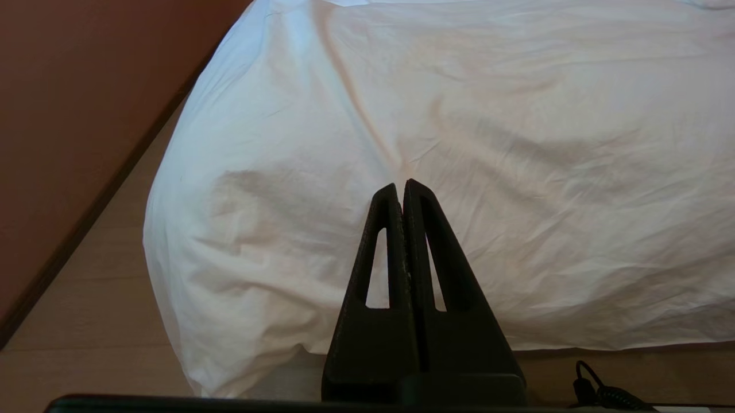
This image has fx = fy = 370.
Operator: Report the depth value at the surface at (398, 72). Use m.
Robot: In this image, the depth of the surface at (398, 72) is roughly 0.400 meters.
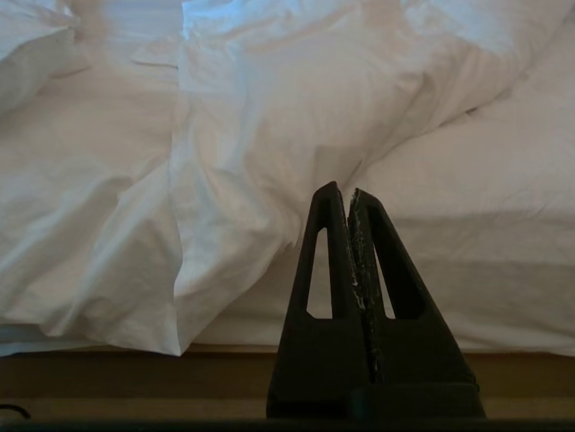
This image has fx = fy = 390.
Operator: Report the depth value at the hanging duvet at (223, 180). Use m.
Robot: In this image, the depth of the hanging duvet at (223, 180) is roughly 0.347 meters.
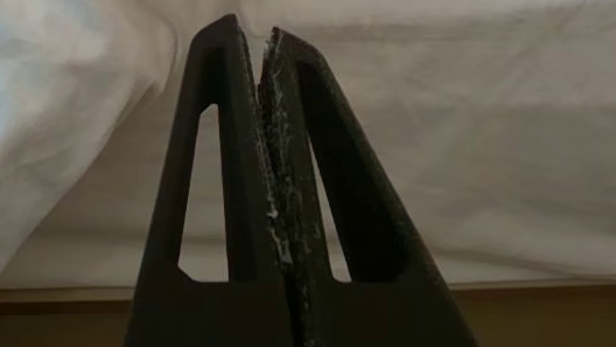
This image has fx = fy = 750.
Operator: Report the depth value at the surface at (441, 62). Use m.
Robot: In this image, the depth of the surface at (441, 62) is roughly 0.421 meters.
